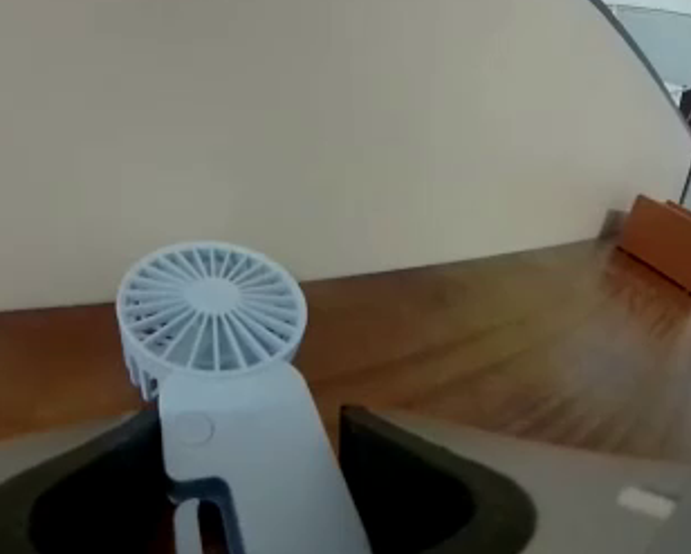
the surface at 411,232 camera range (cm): 24
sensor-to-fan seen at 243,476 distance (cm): 8
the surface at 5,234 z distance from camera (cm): 10
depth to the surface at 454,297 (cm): 23
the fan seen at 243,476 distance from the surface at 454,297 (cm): 19
